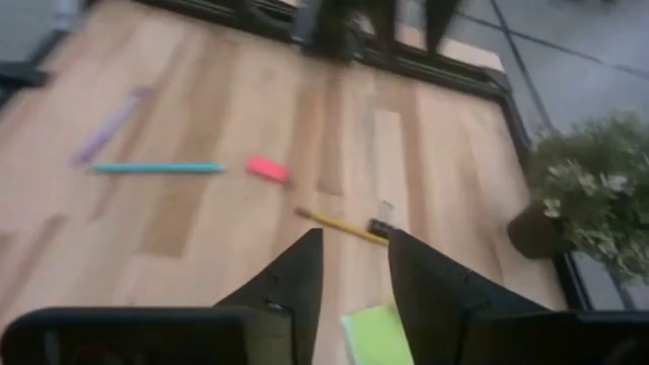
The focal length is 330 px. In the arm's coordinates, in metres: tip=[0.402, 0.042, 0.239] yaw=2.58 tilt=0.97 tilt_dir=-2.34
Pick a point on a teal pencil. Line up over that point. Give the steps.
Teal pencil: pixel (210, 167)
Spot straight below the gripper: (260, 345)
Offset right in the picture ≈ -0.081 m
Offset up in the picture ≈ 0.191 m
Picture right, in the arm's axes = (cos(yaw), sin(yaw)) = (cos(2.58), sin(2.58)) = (-0.846, 0.533)
Picture up, in the arm's axes = (-sin(yaw), cos(yaw)) = (-0.533, -0.846)
Move = offset right × picture right + offset up × picture up = -0.081 × (-0.846, 0.533) + 0.191 × (-0.533, -0.846) = (-0.033, -0.205) m
Goal = tip + move = (0.402, 0.042) + (-0.033, -0.205) = (0.369, -0.163) m
Distance to move = √((-0.033)² + (-0.205)²) = 0.208 m
Already lined up (within 0.02 m)? 0.208 ≥ 0.02, so no
